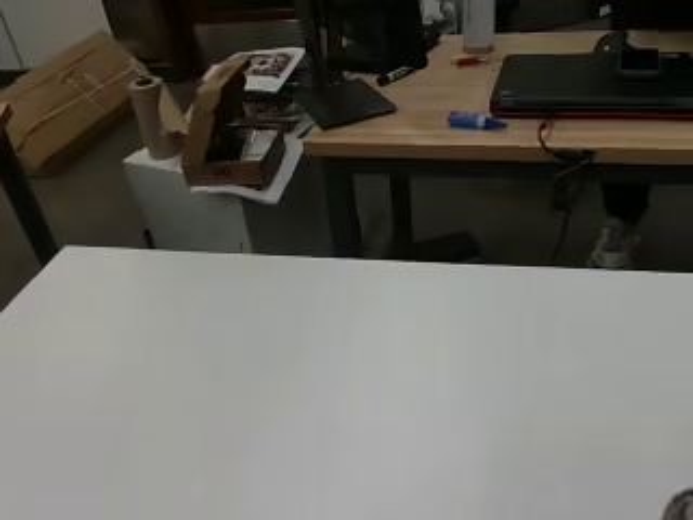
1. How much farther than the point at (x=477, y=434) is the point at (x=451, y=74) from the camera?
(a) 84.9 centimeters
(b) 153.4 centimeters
a
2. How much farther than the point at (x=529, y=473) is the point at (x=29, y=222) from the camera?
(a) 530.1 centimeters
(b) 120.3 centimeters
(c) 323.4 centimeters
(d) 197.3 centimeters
b
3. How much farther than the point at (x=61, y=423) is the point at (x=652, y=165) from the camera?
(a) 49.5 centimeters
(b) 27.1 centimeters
a
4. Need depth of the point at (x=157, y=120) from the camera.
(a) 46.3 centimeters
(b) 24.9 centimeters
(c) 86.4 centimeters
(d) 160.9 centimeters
d
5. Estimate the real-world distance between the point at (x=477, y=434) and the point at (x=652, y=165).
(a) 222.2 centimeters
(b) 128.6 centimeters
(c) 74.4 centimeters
c
